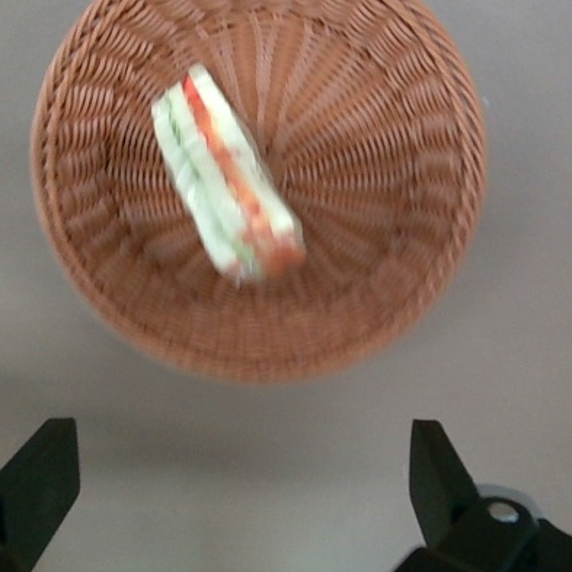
Prompt: How wide is the sandwich, so I know how far to open the claw? [m] A rough figure will do.
Response: ~0.05 meters

Prompt: How far would I have to move to get from the sandwich at pixel column 226, row 173 to the basket at pixel column 403, row 255 in a straight line? [m] A rough figure will do.
Response: ~0.16 meters

Prompt: Depth to the sandwich, please. [m] A rough figure will do.
Response: ~0.32 meters

